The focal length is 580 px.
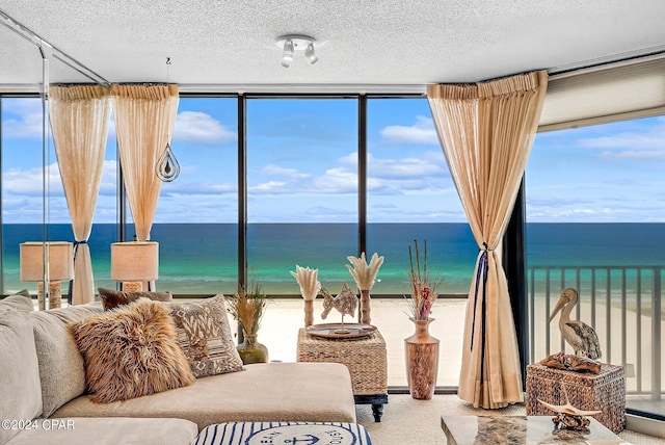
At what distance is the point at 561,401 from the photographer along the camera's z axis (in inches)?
148

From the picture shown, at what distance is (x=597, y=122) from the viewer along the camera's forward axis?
436 cm

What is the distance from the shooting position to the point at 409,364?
15.7 ft

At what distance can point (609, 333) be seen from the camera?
16.1 feet

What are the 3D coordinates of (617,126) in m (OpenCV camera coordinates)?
(3.87, -1.30, 7.90)

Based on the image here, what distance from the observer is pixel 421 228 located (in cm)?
1128

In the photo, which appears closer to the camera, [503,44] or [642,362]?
[503,44]

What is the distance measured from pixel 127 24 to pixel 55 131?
2.91ft

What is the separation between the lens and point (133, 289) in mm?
4445

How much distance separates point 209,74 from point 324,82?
94 cm

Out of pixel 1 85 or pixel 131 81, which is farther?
pixel 131 81

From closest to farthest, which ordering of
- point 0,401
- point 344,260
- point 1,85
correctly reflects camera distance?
point 0,401 < point 1,85 < point 344,260

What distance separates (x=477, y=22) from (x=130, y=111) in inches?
115

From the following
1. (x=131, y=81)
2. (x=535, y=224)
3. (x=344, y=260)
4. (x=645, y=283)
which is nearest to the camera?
(x=131, y=81)

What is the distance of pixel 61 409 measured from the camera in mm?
2764

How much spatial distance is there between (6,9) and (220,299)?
6.73 ft

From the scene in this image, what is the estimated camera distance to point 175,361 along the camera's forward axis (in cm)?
317

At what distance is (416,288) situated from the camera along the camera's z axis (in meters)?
4.85

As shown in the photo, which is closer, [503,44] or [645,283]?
[503,44]

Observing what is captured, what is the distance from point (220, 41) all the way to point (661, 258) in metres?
6.35

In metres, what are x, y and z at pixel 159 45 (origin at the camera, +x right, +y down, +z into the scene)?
(-1.15, -1.17, 3.86)

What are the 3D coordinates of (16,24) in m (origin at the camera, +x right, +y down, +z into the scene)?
(-1.84, -1.15, 3.38)

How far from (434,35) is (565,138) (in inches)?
214
